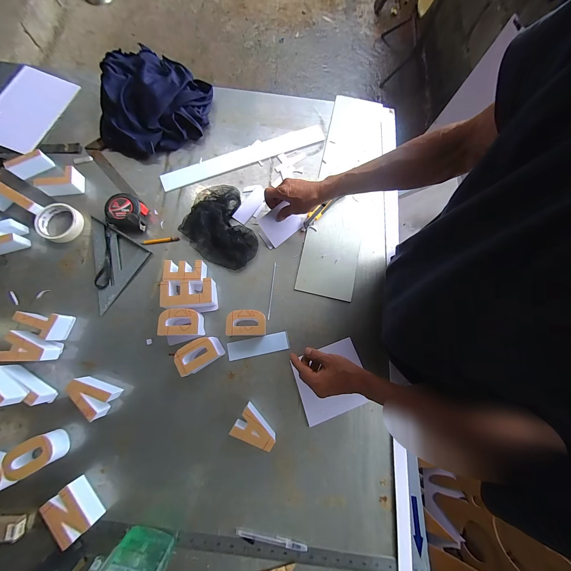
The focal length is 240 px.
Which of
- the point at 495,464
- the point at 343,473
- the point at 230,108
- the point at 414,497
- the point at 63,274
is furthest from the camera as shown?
the point at 414,497

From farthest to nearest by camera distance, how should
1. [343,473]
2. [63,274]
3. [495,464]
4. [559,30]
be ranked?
[63,274]
[343,473]
[495,464]
[559,30]

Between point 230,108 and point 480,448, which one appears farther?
point 230,108

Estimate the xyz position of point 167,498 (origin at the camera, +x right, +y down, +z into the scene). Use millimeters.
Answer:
(-232, 420, 482)

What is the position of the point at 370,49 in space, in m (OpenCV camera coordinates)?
(0.651, -1.799, 1.866)

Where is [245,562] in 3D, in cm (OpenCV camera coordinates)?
(-7.3, 51.1, 45.2)

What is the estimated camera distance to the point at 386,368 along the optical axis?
529mm

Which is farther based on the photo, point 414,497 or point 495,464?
point 414,497

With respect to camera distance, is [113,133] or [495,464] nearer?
[495,464]

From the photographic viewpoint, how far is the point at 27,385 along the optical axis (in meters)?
0.476

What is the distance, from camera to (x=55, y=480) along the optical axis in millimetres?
484

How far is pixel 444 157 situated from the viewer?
39.0 centimetres

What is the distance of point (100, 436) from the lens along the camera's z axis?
508mm

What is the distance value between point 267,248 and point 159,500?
0.565 meters

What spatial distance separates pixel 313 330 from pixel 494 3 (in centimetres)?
194.1

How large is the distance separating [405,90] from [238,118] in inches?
65.70

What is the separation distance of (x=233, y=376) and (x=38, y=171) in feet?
2.305

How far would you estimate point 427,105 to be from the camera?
5.695 feet

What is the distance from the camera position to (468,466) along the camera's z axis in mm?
304

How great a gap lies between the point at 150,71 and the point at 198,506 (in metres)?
0.985

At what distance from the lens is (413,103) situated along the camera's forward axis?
5.740ft

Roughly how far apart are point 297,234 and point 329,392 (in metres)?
0.369

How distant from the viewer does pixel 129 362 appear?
0.538 meters
